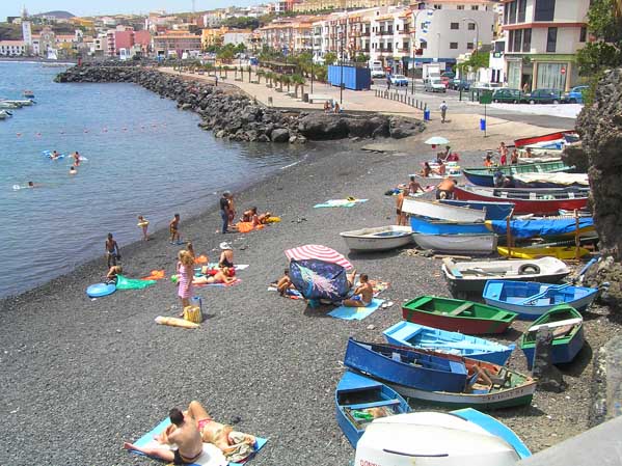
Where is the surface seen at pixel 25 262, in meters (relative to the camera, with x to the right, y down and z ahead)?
(-10.33, 1.05, 23.01)

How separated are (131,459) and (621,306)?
9.76m

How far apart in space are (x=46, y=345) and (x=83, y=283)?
17.7 feet

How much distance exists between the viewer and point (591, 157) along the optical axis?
530 inches

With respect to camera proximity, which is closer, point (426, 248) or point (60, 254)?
point (426, 248)

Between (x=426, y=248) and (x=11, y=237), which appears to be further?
(x=11, y=237)

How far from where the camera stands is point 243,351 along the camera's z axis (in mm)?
12728

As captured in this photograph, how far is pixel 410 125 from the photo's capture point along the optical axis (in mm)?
43213

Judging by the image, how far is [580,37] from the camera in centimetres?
5164

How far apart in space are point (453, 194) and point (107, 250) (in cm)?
1163

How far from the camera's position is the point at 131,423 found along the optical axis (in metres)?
10.5

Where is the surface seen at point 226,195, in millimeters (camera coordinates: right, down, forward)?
(-3134, -1393, 23690)

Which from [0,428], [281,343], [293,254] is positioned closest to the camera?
[0,428]

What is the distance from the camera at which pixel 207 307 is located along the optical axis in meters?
15.8

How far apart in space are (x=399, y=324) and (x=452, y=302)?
1.65 meters

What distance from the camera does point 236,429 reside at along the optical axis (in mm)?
10071

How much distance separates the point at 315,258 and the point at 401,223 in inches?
248

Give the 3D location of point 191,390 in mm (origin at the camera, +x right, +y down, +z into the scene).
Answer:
(-2131, 2816, 11346)

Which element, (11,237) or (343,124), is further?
(343,124)

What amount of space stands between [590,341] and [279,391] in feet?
19.8

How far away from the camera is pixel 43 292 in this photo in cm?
1940

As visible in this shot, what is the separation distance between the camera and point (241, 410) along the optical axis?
1059 centimetres

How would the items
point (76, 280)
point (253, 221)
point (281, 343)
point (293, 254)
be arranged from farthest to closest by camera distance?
point (253, 221) → point (76, 280) → point (293, 254) → point (281, 343)
